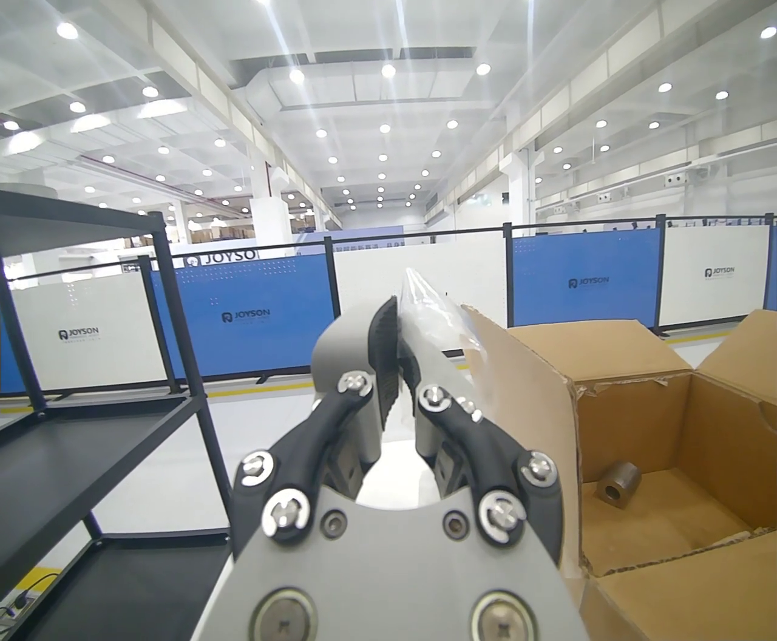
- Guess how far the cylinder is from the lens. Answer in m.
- 0.35 metres
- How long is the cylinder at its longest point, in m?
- 0.06 metres
